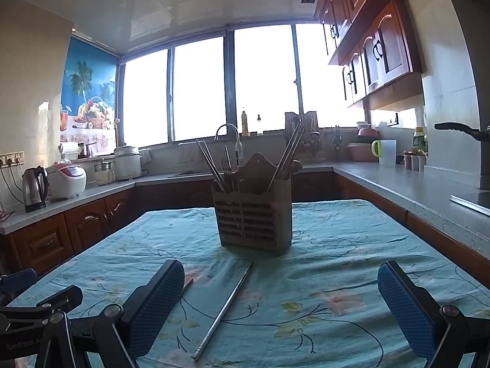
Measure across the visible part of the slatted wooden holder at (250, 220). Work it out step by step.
True span ≈ 15.6 cm
Opposite edges: (216, 219), (291, 216)
Span in pixels = √((291 − 216)² + (219 − 216)²) = 75 px
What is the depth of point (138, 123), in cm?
213.2
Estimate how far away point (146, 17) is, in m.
1.416
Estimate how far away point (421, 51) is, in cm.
73.5
